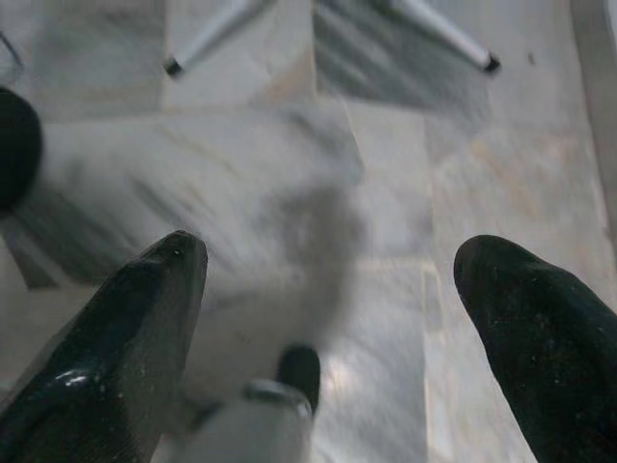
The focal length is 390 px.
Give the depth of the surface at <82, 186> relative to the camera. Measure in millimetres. ~736 millimetres.
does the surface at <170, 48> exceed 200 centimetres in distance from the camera No.
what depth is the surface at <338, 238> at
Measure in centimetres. ~66.5 centimetres.
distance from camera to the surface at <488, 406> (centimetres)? ~61.2 centimetres.
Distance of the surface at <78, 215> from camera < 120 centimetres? Yes.
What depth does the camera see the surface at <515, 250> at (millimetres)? ~82 millimetres.
